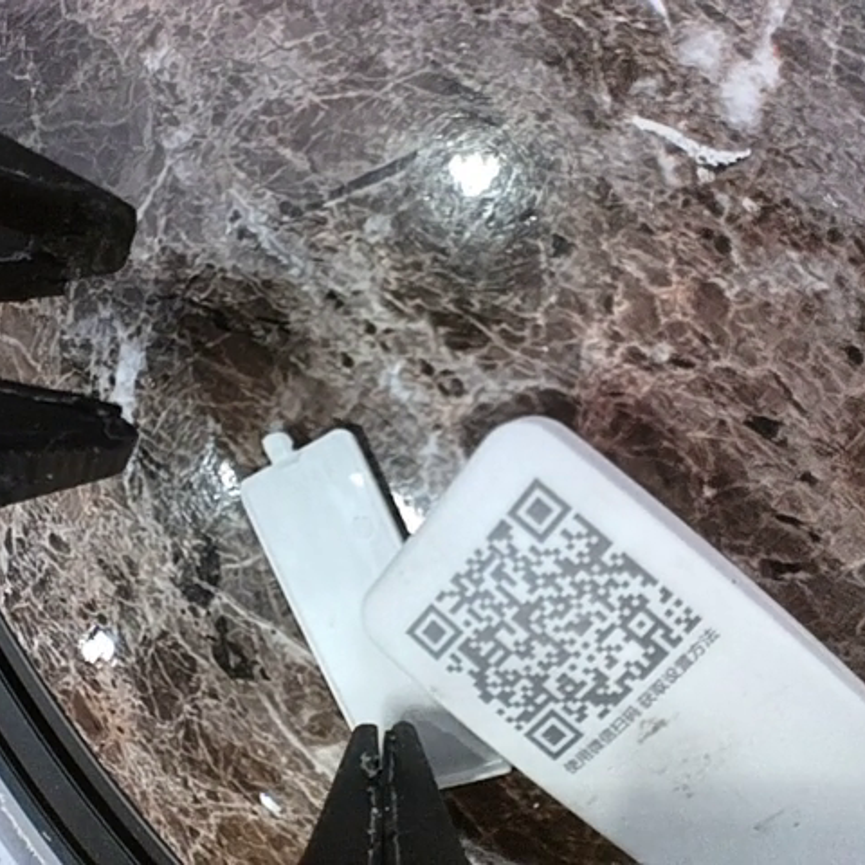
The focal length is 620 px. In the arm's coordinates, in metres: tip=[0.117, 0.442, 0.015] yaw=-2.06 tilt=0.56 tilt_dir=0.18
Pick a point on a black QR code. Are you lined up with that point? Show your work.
Black QR code: pixel (552, 620)
Where the gripper would land: (392, 736)
Error right in the picture: about 0.029 m
Error up in the picture: about 0.031 m
Picture right, in the arm's axes = (cos(yaw), sin(yaw)) = (cos(-2.06), sin(-2.06)) = (-0.470, -0.883)
Picture up, in the arm's axes = (-sin(yaw), cos(yaw)) = (0.883, -0.470)
Move = error right * picture right + error up * picture up = 0.029 * (-0.470, -0.883) + 0.031 * (0.883, -0.470) = (0.014, -0.040) m
New position = tip + move = (0.117, 0.442) + (0.014, -0.040) = (0.131, 0.402) m
Length of the move = sqrt(0.014^2 + (-0.040)^2) = 0.042 m
Lined up (within 0.02 m)? 0.042 >= 0.02, so no
